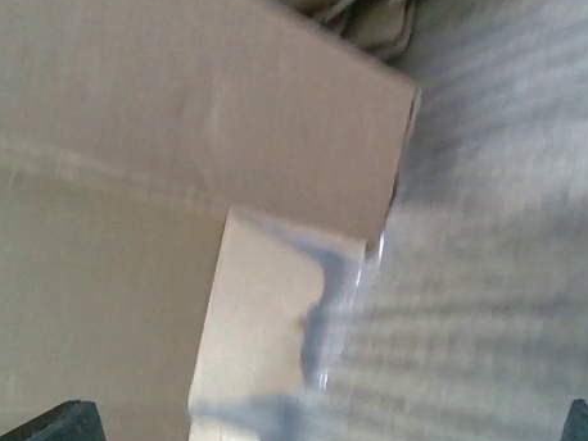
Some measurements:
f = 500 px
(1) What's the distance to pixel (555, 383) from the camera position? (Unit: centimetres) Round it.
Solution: 14 centimetres.
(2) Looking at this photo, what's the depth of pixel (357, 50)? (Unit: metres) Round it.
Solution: 0.27 metres.
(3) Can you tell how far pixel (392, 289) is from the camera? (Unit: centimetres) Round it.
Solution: 20 centimetres.
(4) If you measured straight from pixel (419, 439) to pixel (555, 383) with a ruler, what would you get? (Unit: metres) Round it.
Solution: 0.05 metres.
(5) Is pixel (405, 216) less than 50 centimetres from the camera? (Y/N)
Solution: Y.
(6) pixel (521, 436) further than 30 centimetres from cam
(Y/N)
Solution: N.
